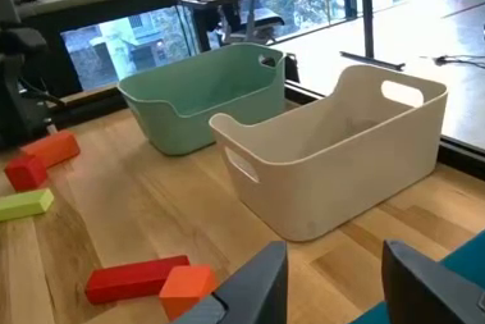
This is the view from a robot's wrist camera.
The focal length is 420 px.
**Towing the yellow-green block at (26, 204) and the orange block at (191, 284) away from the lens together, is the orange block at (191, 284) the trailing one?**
Yes.

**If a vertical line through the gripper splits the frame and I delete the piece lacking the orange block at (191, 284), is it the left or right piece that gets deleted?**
Right.

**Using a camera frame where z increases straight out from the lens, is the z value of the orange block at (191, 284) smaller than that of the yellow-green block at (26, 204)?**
Yes.

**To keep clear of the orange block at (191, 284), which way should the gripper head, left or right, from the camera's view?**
Right.

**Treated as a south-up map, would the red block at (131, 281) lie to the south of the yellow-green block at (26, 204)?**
No.

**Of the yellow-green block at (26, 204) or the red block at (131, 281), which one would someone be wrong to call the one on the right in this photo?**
The yellow-green block.

